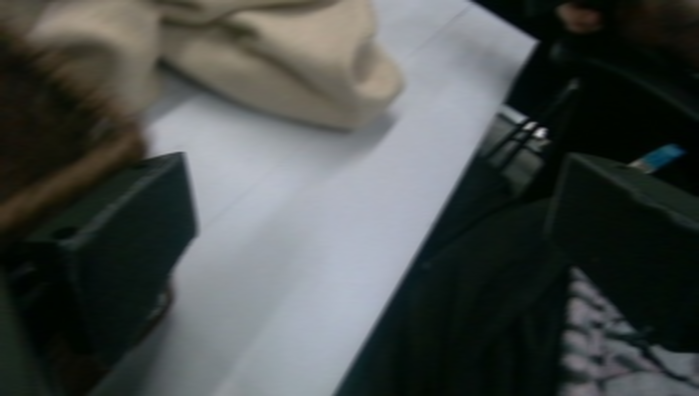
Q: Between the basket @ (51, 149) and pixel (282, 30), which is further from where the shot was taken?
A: pixel (282, 30)
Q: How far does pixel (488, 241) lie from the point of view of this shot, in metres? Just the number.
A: 0.28
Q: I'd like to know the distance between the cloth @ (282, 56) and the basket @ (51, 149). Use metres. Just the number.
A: 0.14
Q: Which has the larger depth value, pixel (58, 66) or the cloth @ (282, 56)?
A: cloth @ (282, 56)
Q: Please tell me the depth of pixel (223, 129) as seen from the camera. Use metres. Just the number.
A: 0.24
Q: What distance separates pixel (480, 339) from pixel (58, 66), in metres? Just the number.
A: 0.24
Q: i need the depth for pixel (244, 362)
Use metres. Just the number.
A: 0.17
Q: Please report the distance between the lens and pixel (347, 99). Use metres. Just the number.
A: 0.24
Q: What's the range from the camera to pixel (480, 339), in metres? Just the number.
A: 0.22
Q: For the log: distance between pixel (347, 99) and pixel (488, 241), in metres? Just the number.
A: 0.16
